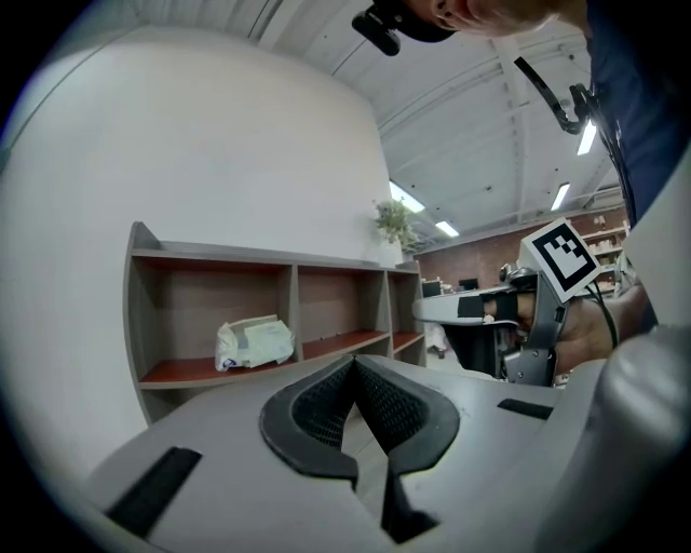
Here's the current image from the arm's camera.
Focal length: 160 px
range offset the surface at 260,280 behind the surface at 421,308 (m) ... 0.238
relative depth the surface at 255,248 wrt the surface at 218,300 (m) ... 0.076
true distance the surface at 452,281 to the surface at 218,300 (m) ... 5.164
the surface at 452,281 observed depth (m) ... 4.258
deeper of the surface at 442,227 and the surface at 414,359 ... surface at 442,227
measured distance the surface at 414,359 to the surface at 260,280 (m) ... 0.708
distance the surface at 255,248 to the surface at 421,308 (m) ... 0.422
